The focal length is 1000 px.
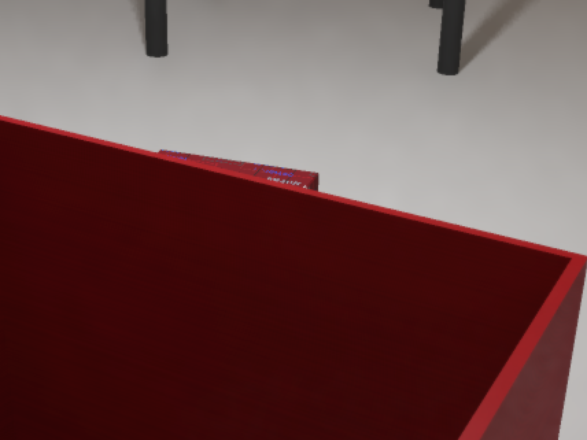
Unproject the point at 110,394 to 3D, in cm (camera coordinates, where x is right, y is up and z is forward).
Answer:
(-8.1, -7.8, 45.1)

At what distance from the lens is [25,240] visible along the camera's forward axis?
17.37 inches

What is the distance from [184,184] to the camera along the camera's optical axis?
1.268ft

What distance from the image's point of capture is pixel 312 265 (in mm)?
371

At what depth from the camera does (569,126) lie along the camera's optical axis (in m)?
1.105

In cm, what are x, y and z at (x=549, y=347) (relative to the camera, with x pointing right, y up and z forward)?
(7.5, -3.8, 29.2)

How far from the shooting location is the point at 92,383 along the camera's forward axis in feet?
1.490

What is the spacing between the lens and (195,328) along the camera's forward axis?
41.1 centimetres

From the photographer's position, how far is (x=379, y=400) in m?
0.379

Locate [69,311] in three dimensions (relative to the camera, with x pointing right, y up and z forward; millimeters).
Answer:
(-98, -40, 444)

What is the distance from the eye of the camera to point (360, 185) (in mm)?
933

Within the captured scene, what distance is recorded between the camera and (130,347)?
43.4 centimetres
